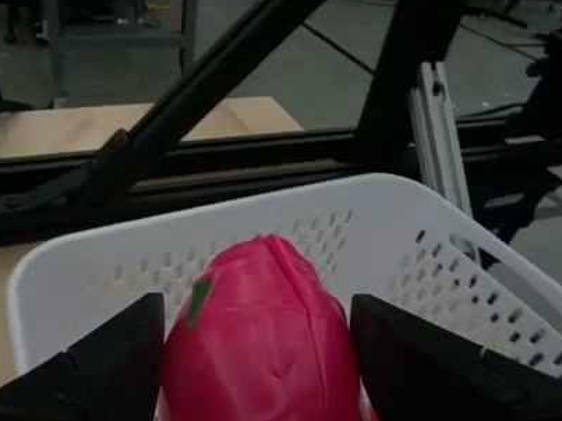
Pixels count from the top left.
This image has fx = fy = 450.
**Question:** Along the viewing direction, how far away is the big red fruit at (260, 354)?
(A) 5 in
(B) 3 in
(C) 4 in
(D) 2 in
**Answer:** C

